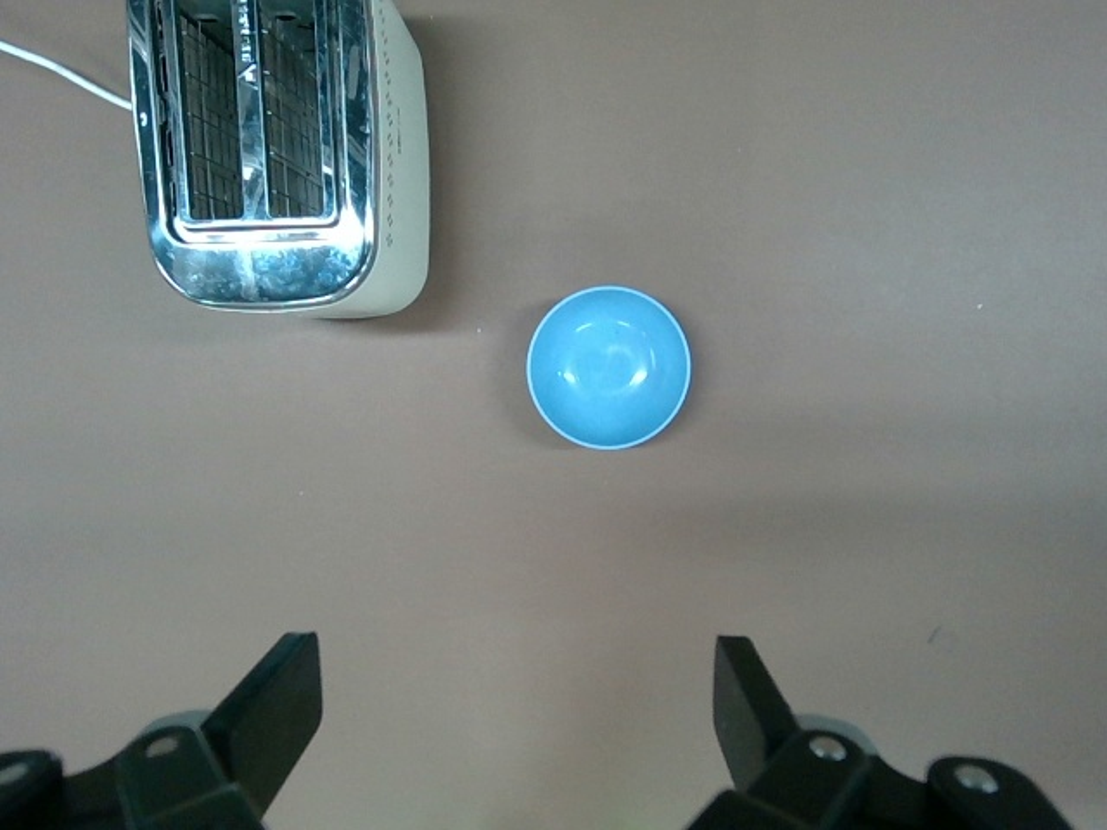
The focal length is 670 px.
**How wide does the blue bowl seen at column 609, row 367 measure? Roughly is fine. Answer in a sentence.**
The real-world width of the blue bowl seen at column 609, row 367 is close to 14 cm.

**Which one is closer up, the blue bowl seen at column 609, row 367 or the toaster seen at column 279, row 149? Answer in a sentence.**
In the comparison between the blue bowl seen at column 609, row 367 and the toaster seen at column 279, row 149, the closer to the camera is the toaster.

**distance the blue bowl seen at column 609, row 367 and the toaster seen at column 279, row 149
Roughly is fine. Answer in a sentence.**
The blue bowl seen at column 609, row 367 and the toaster seen at column 279, row 149 are 31 cm apart.

